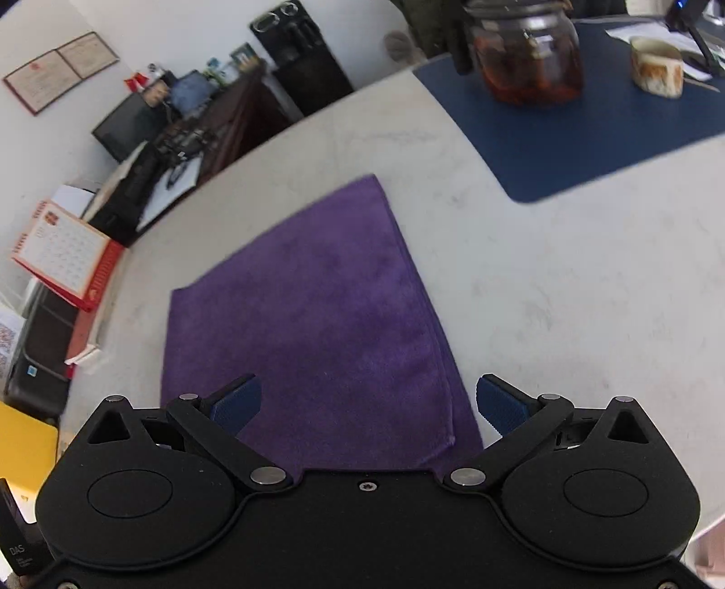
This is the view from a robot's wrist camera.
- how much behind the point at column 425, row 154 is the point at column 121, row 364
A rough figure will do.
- 12 cm
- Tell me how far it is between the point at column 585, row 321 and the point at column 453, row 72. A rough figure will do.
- 43 cm
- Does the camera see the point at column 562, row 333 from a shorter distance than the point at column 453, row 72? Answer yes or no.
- yes
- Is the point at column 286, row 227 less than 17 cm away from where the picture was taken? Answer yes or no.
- no
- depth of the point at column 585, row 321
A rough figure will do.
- 19 cm
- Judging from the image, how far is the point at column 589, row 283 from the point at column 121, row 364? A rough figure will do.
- 64 cm
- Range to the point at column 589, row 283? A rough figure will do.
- 20 cm
